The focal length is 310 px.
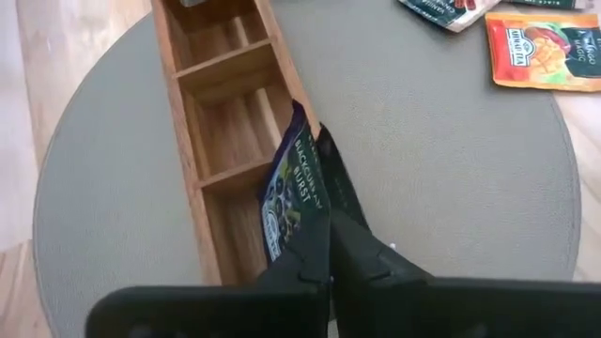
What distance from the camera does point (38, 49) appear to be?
0.288 m

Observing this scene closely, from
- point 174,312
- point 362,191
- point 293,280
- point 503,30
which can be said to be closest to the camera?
point 174,312

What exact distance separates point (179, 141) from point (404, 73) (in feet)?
0.538

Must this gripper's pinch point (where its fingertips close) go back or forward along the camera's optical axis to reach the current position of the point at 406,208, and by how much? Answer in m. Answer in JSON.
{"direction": "forward", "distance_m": 0.081}

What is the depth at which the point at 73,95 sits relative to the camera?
261 mm

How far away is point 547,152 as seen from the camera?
0.190 m

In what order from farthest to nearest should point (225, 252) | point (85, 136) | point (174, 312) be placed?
1. point (85, 136)
2. point (225, 252)
3. point (174, 312)

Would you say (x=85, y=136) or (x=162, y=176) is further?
(x=85, y=136)

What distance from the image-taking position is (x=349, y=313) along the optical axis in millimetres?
74

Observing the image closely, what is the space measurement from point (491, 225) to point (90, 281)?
0.258 metres

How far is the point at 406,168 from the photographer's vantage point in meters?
0.199

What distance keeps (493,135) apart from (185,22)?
0.786 ft

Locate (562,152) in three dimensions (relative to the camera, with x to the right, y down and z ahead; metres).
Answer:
(0.165, -0.011, 0.188)

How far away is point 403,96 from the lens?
0.218 m

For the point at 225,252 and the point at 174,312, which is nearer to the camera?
the point at 174,312

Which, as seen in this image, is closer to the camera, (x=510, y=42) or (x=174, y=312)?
(x=174, y=312)

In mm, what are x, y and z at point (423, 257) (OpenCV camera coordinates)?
(74, 51, 179)

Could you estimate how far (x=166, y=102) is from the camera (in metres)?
0.244

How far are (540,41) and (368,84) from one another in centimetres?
12.2

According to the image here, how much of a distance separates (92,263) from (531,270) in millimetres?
274

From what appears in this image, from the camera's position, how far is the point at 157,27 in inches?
8.07

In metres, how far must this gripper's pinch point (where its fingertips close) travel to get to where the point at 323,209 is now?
0.005

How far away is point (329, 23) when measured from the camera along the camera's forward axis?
0.820 feet

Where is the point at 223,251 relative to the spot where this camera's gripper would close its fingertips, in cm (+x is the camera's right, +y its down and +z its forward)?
(-4.9, 2.3, 4.6)

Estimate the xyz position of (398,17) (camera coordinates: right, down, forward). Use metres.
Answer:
(0.081, -0.123, 0.242)

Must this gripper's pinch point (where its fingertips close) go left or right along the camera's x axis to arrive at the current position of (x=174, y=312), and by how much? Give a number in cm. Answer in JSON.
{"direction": "left", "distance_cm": 2.5}

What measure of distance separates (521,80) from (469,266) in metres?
0.131
